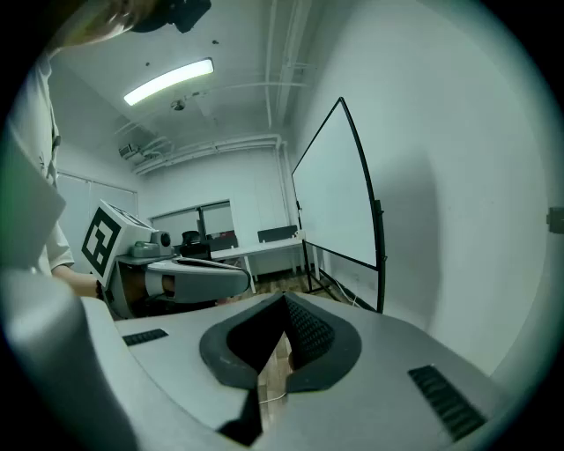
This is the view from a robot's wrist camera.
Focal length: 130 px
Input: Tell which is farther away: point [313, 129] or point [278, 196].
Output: Point [278, 196]
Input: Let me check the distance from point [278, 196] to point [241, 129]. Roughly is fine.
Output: 6 feet
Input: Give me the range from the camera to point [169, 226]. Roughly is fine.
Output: 8 feet
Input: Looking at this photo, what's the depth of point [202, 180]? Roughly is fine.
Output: 8 feet
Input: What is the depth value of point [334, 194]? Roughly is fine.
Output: 3 feet
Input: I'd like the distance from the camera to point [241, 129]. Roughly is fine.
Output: 8 feet
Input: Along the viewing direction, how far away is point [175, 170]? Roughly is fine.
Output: 8 feet
